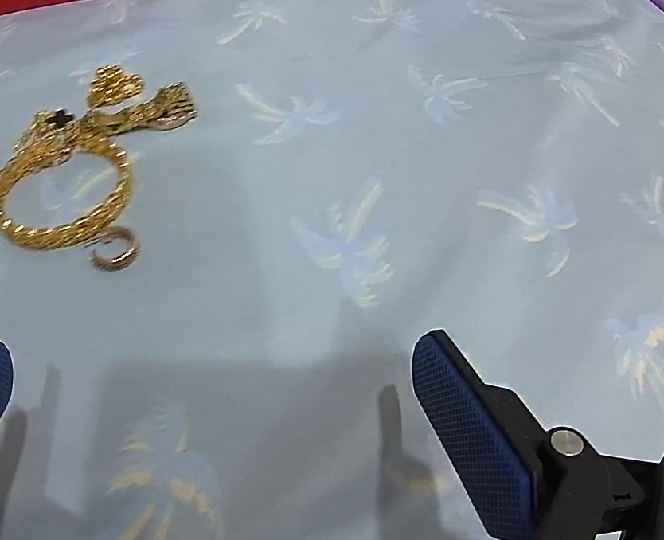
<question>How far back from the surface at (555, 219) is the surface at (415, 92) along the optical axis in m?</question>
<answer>0.041 metres</answer>
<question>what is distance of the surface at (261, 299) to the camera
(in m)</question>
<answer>0.157 metres</answer>
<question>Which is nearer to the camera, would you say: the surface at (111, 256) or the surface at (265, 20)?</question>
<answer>the surface at (111, 256)</answer>
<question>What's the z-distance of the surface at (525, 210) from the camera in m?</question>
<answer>0.190 metres</answer>
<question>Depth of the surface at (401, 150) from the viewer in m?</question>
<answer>0.205 metres</answer>
